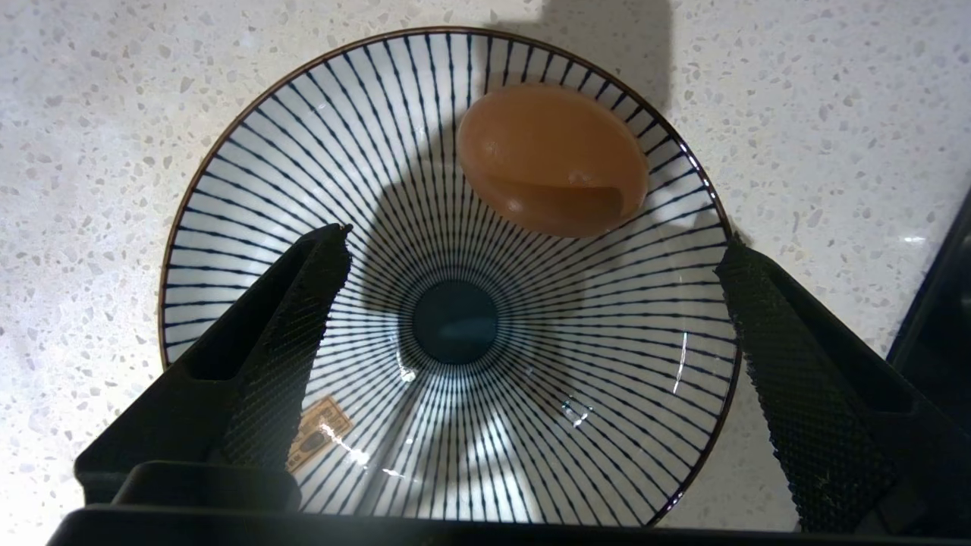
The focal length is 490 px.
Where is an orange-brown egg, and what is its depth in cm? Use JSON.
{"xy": [553, 159], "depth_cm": 13.8}
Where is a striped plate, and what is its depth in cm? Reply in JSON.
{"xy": [227, 190], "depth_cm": 15.3}
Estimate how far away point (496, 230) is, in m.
0.17
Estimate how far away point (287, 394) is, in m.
0.09
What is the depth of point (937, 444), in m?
0.07
